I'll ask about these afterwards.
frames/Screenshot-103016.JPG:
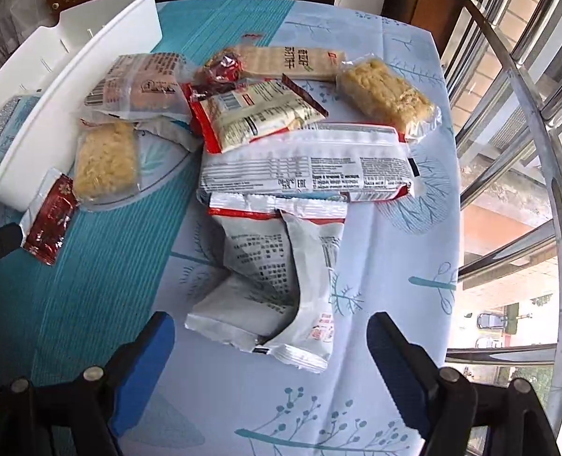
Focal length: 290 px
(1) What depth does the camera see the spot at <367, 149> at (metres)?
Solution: 0.191
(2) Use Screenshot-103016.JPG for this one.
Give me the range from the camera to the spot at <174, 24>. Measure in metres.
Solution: 0.329
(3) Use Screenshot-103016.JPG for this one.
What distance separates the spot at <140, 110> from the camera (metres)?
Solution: 0.196
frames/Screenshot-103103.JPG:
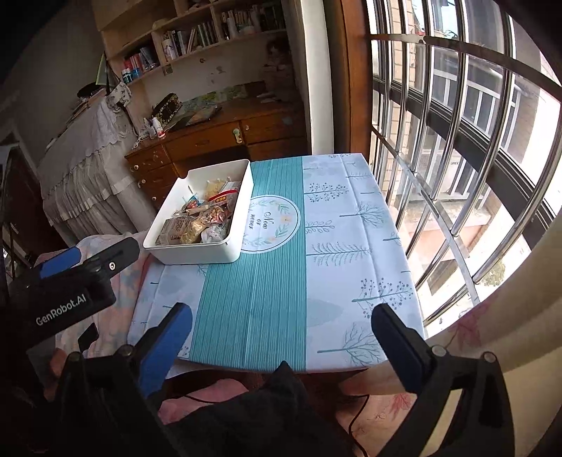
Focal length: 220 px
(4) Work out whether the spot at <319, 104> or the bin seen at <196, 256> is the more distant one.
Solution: spot at <319, 104>
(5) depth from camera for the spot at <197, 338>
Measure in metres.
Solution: 0.381
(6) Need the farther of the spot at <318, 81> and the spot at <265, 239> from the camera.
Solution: spot at <318, 81>
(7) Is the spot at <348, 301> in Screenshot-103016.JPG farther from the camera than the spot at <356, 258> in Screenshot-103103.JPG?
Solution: No.
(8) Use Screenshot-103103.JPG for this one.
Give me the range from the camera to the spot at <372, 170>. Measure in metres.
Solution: 0.880
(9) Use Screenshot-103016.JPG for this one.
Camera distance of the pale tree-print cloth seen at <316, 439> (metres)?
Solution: 0.160
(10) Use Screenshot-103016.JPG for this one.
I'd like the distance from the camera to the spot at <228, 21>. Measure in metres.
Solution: 0.324
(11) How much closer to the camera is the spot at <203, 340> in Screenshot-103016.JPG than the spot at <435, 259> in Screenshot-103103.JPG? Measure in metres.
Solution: 0.246
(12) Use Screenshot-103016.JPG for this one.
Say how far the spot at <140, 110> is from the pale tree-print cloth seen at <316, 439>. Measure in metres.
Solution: 0.282
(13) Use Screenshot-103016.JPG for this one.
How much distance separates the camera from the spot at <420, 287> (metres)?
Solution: 0.197
